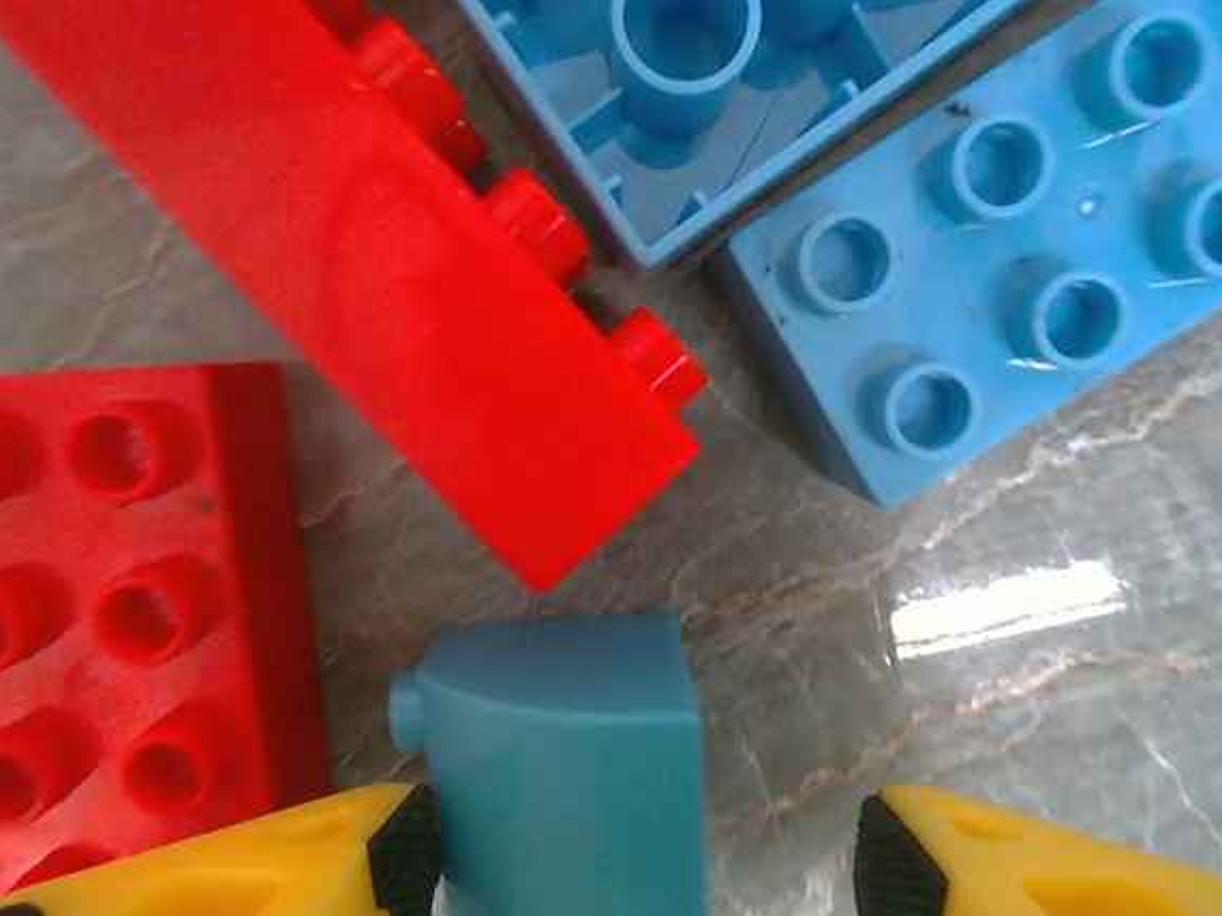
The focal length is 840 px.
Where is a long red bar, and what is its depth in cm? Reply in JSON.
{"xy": [300, 148], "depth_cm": 6.5}
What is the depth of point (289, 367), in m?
0.099
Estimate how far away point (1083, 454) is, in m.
0.104
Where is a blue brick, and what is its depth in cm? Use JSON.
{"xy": [1062, 217], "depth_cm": 8.0}
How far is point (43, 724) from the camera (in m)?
0.084
